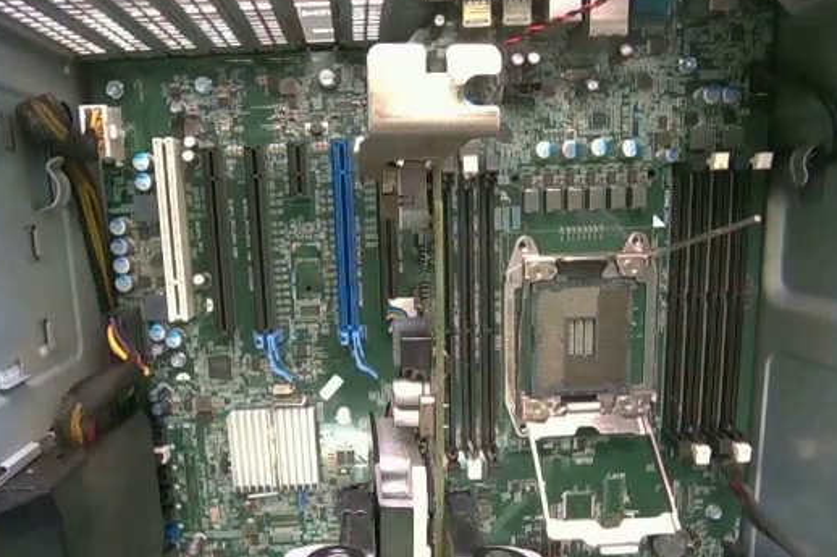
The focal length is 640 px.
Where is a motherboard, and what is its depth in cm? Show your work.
Location: (290, 288)
Endpoints: (116, 269), (757, 286)
Apparent size = √((757 - 116)² + (286 - 269)²) = 641 px
Real size ≈ 31.7 cm
Distance = focal length · real size / apparent size = 640 · 31.7 / 641 = 31.7 cm
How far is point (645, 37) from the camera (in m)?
0.30
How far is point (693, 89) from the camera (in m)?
0.30
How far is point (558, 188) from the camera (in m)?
0.31
